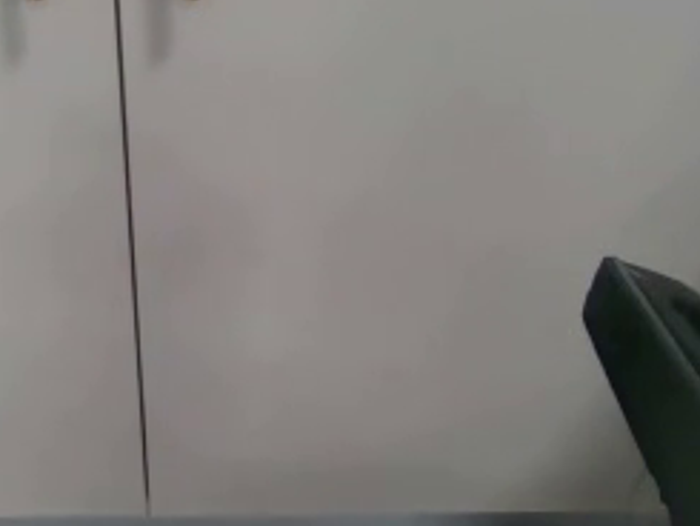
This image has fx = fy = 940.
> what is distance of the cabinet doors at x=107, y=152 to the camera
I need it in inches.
I'd say 22.1 inches.
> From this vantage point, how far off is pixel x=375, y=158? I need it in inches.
About 23.5 inches.
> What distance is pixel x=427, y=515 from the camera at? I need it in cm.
Around 89.8 centimetres.
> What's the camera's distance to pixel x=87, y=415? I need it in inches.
Its depth is about 27.4 inches.
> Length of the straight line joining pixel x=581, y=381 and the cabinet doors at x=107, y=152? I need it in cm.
Just about 39.4 centimetres.
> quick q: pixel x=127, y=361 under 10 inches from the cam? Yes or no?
no
